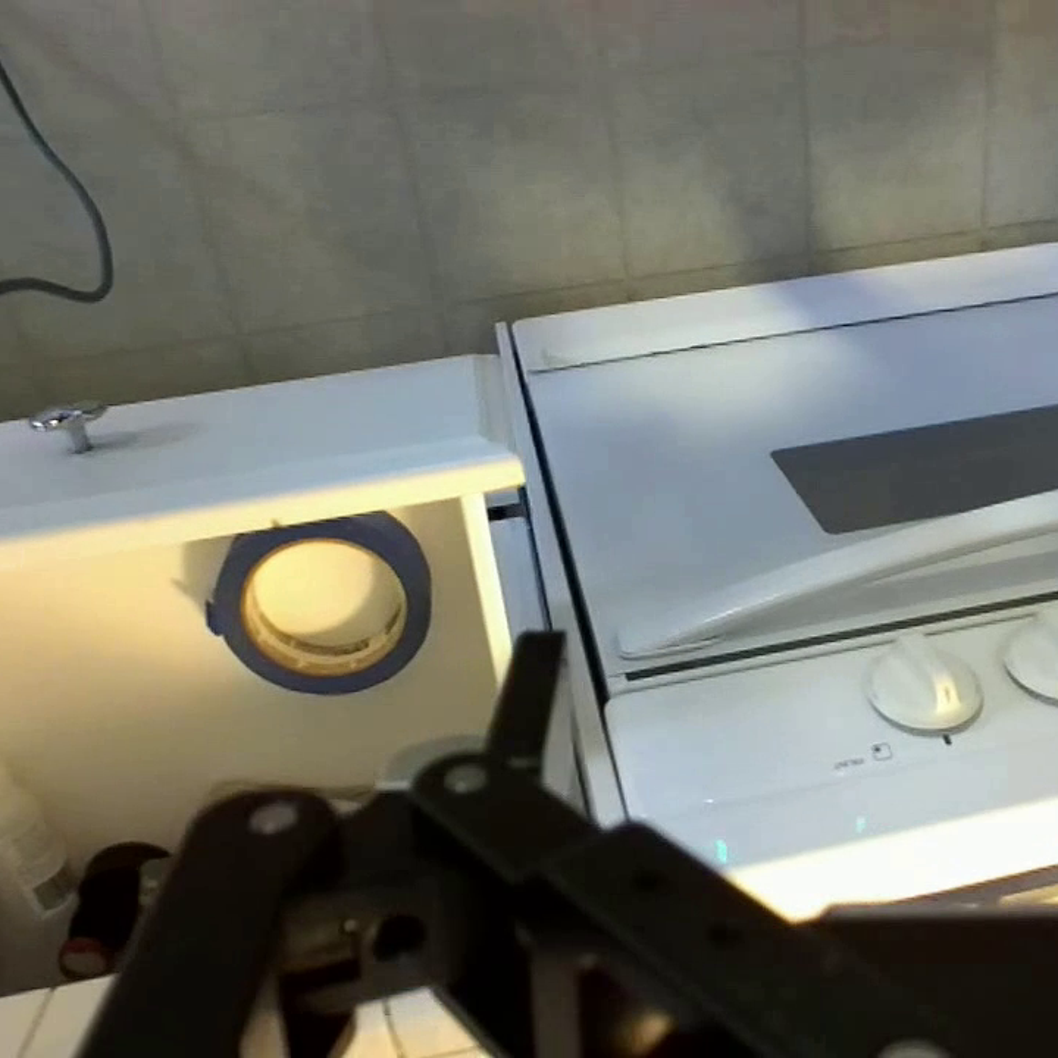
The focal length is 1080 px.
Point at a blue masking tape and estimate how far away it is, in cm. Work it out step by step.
Position in the image: (306, 666)
Edges: (209, 627), (429, 591)
Size in the image = sqrt((429 - 209)**2 + (627 - 591)**2) = 223 px
Physical size ~ 11.0 cm
Depth = focal length * physical size / size in the image = 1080 * 11.0 / 223 = 53.3 cm
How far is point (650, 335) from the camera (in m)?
1.12
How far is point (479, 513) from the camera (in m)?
0.50
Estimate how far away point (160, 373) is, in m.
1.25
